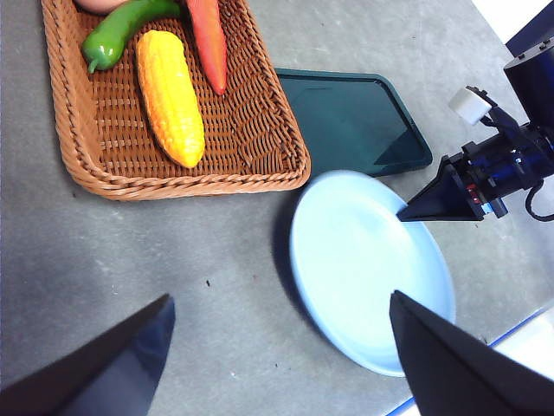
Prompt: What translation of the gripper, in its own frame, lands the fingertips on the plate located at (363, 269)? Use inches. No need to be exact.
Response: right: 3 in; down: 5 in; forward: 10 in

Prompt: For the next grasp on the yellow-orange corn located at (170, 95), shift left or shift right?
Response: left

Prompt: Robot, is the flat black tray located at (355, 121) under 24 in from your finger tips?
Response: yes

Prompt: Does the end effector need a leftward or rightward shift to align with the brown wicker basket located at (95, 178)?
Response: left

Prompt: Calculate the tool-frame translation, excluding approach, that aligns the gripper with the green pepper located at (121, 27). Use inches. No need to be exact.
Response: left: 6 in; up: 4 in

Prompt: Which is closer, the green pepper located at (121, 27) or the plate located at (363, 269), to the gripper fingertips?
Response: the plate

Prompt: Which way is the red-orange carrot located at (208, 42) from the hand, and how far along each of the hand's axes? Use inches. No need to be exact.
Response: left: 3 in; up: 3 in; forward: 13 in

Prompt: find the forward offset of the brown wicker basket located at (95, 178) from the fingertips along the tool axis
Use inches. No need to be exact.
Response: approx. 6 in

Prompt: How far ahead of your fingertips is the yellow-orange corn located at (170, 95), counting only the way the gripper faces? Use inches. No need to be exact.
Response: approx. 9 in

